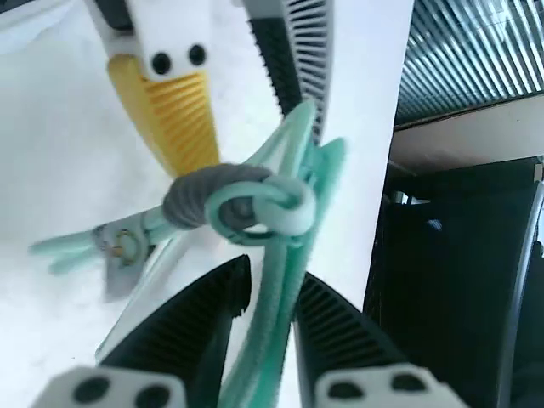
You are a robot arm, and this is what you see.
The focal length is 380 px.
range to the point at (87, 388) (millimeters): 72
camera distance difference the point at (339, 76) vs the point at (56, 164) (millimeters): 243
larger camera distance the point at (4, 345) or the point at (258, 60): point at (258, 60)
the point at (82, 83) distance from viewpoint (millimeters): 290
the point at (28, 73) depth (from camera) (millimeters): 264
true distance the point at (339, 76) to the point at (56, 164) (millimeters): 375
